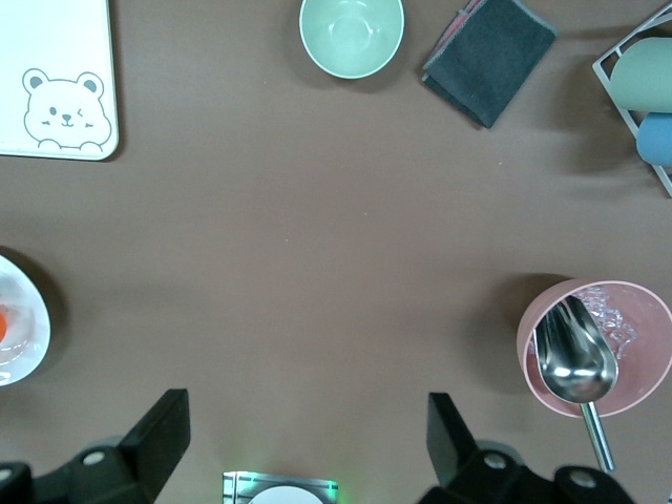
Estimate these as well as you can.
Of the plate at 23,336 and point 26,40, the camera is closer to point 26,40.
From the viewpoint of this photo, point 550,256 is 0.58m away.
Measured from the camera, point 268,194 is 0.56m away.
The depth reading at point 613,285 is 0.53m.
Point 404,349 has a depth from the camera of 0.62m.
